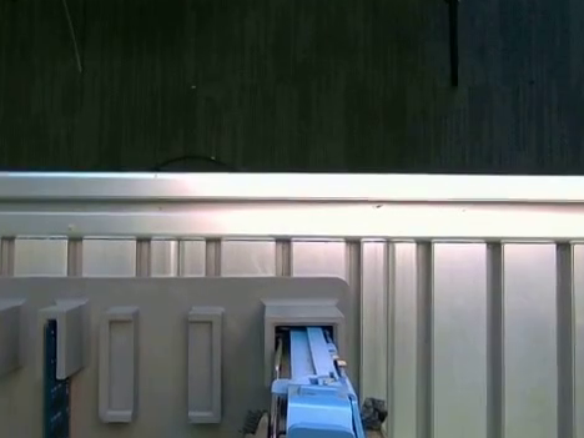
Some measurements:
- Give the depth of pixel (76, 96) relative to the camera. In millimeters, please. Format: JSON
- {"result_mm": 1121}
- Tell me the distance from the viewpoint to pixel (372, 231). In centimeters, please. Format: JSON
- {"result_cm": 28.3}
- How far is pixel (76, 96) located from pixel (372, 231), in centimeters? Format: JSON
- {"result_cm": 104.3}
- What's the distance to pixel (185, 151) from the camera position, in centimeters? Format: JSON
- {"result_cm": 112.5}
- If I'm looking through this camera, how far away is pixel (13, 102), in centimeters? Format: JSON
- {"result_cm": 111.6}
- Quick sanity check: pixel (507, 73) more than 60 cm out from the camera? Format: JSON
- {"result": true}
